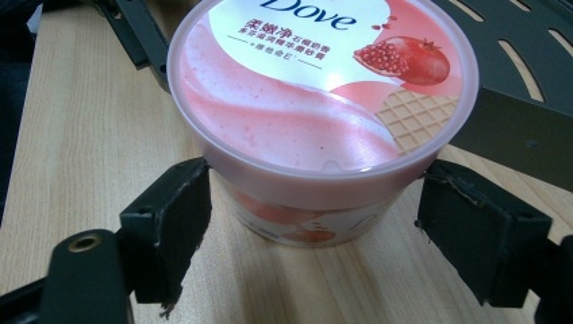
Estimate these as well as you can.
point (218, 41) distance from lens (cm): 8.1
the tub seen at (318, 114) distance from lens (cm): 7.0
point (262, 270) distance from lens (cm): 12.6
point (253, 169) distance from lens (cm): 6.5
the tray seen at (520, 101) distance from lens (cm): 12.0
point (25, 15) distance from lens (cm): 23.7
